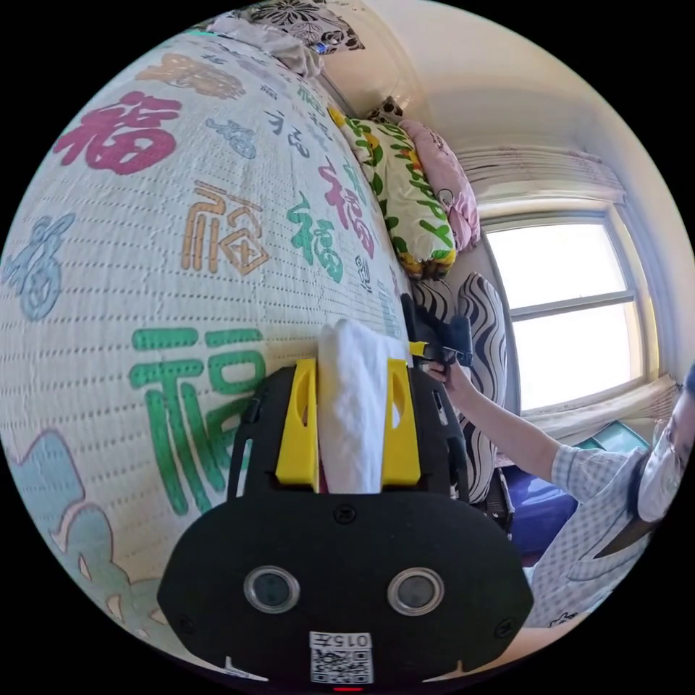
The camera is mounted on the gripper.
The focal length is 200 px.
Q: Which sits closer to the camera, the spot at [404, 318] or the spot at [227, 380], in this frame? Answer in a sentence.
A: The spot at [227, 380] is closer to the camera.
Q: Which sits closer to the camera, the spot at [378, 174] or the spot at [194, 455], in this frame? Answer in a sentence.
A: The spot at [194, 455] is closer to the camera.
Q: Which sits closer to the camera, the spot at [214, 351] or the spot at [484, 264], in this frame? Answer in a sentence.
A: The spot at [214, 351] is closer to the camera.
Q: Give the 3D distance separating the spot at [187, 425] and the spot at [484, 264]. (in centimeters) A rough figure will do. Tell me briefly.
A: Close to 152 cm.
Q: From the camera's point of view, is the spot at [187, 425] more than 4 cm away?
A: Yes.
Q: I'd like to know the distance between the spot at [194, 455] and the spot at [227, 380]. (in centimeters) A rough figure will do. Tell me briefly.
A: About 5 cm.
